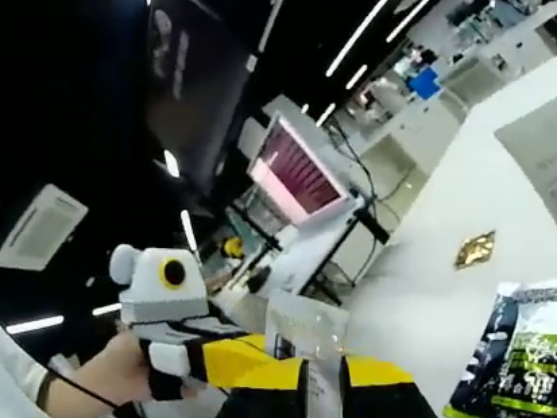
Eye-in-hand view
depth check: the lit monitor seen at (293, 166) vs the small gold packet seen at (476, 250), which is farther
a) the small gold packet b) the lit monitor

b) the lit monitor

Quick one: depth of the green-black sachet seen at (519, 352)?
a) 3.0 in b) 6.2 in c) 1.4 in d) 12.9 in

b) 6.2 in

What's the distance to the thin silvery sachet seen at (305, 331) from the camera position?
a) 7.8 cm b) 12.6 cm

b) 12.6 cm

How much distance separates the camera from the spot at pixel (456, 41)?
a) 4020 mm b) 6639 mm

a) 4020 mm

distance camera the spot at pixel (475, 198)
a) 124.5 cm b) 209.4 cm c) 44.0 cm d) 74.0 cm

c) 44.0 cm

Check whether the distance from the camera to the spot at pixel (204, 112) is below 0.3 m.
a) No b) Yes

a) No

